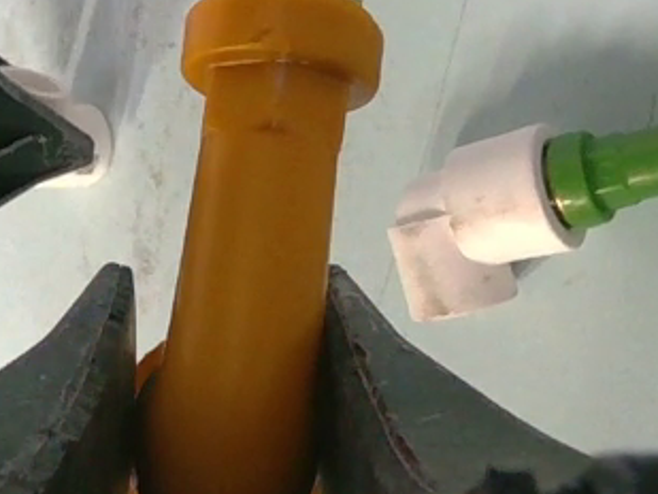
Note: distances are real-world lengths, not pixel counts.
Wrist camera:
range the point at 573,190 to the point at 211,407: 7 inches
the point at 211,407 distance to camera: 4 inches
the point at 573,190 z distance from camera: 10 inches
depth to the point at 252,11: 4 inches
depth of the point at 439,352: 13 inches
